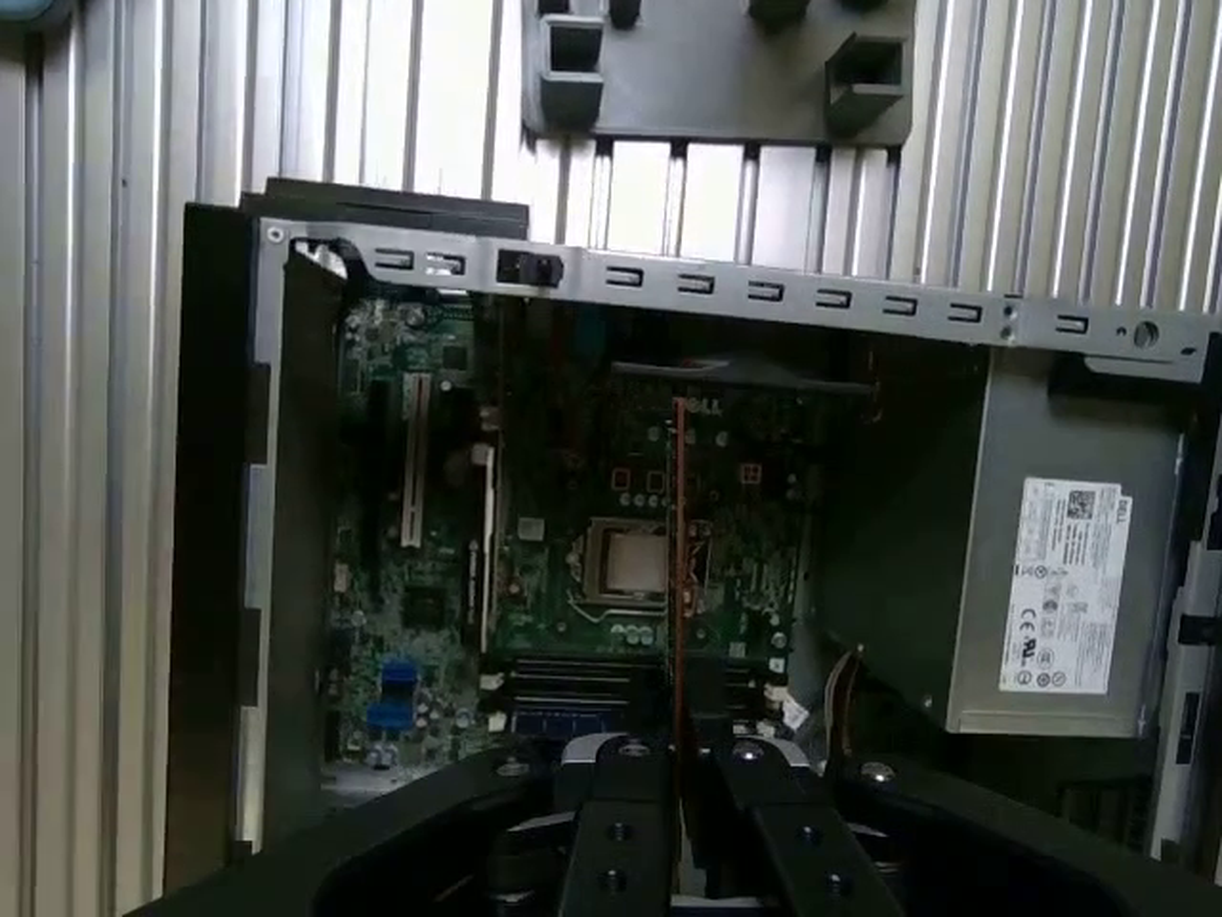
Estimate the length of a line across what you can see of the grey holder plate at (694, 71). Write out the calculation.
Physical span: about 19.0 cm
Edge pixels: (524, 73), (911, 73)
Span in the image = 911 - 524 = 387 px
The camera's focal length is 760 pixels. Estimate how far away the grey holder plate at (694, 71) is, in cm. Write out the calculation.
Distance from the camera = focal length * physical span / span in the image = 760 * 19.0 / 387 = 37.3 cm
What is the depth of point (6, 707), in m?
0.385
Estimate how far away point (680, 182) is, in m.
0.395
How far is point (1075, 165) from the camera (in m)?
0.412
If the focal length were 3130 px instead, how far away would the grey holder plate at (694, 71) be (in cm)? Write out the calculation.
Distance from the camera = focal length * physical span / span in the image = 3130 * 19.0 / 387 = 153.7 cm
